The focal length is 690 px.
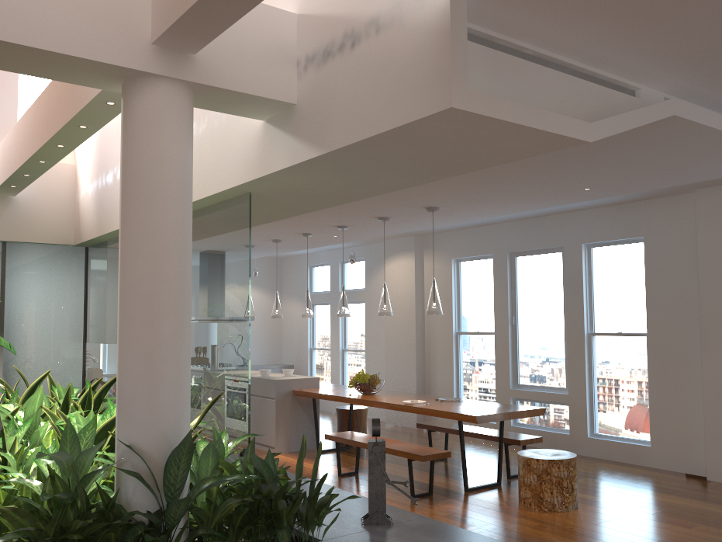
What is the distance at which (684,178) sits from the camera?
5.19 meters

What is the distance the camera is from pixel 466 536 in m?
3.48

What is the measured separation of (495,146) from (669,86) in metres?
1.22

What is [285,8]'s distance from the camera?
3.66m

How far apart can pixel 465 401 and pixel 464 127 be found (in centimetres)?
426

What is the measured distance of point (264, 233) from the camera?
8.06 metres

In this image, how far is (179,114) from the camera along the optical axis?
125 inches

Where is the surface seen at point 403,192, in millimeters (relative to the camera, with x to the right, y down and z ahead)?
(348, -643, 5625)

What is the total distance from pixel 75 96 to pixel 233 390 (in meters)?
2.01

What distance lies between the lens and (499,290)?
8620 mm

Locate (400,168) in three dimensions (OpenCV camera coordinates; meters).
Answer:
(0.21, -0.54, 3.62)

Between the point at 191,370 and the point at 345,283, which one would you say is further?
the point at 345,283

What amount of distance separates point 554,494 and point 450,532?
2.04 m

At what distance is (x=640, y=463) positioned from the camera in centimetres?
701

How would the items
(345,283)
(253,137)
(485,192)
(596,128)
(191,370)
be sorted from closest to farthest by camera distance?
(596,128) < (253,137) < (191,370) < (485,192) < (345,283)

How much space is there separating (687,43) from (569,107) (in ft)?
1.87

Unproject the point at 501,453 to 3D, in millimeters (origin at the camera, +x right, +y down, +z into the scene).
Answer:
(1268, 1643, 6209)

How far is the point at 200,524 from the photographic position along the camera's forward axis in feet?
10.1

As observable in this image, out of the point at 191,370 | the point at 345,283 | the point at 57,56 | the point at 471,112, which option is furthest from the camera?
the point at 345,283

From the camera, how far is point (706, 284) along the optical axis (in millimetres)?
6431

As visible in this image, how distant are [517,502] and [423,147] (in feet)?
11.7

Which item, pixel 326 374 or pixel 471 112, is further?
pixel 326 374

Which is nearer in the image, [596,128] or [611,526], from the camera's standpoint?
[596,128]
